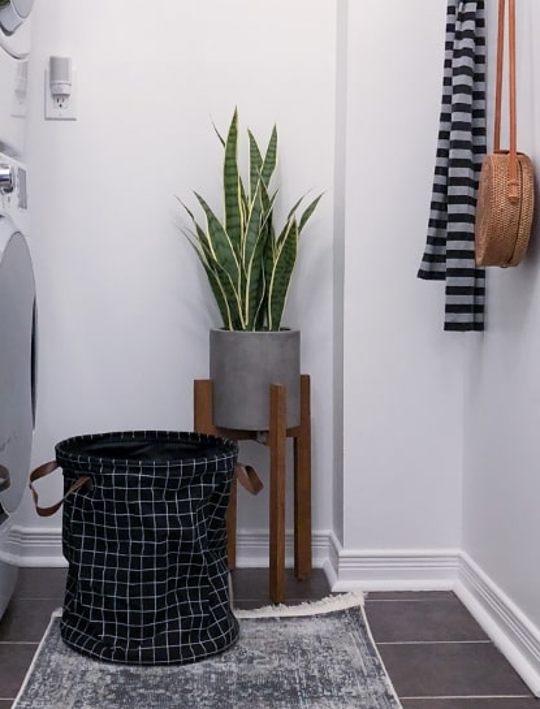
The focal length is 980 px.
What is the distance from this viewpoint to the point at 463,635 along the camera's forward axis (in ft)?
6.41

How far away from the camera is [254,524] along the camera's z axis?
2371 millimetres

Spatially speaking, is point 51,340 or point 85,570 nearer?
point 85,570

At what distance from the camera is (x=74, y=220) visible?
89.8 inches

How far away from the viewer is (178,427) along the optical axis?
234 centimetres

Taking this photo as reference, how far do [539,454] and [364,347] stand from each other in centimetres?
56

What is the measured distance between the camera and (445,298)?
80.6 inches

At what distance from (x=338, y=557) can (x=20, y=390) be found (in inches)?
32.6

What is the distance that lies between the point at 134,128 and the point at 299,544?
40.7 inches

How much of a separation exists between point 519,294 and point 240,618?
0.82 m

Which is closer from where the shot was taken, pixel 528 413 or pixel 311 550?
pixel 528 413

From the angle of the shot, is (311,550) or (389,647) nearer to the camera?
(389,647)

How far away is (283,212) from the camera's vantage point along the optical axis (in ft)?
7.65

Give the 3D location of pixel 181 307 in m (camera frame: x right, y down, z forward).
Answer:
(-0.21, -0.11, 2.33)

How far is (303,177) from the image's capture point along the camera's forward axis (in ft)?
7.60

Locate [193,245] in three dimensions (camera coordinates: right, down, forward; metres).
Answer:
(-0.18, -0.26, 2.28)

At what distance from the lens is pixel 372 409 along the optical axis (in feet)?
7.22

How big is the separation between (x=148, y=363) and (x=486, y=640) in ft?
3.12

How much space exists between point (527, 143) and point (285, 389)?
70cm

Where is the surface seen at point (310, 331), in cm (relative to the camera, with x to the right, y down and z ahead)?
(10, -6, 236)

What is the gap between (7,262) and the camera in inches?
64.4
